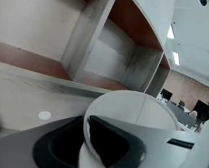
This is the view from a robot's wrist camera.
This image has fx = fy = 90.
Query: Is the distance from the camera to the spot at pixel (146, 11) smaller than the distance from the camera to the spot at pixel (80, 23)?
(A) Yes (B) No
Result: B
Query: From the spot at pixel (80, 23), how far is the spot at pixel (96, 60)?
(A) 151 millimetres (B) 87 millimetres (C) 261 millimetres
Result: A
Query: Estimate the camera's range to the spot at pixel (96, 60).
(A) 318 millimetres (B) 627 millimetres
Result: A
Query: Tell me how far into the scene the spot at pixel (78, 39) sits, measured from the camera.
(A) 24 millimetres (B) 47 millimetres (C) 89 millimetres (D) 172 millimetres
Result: D
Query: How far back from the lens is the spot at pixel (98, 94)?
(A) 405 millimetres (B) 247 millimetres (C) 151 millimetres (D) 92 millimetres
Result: A
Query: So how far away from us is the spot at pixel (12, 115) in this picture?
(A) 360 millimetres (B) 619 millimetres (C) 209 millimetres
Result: C
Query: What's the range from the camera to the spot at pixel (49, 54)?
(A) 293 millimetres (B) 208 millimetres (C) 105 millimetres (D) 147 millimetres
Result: B
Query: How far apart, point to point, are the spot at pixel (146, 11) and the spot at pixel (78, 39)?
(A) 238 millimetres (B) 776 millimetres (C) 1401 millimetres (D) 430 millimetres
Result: D
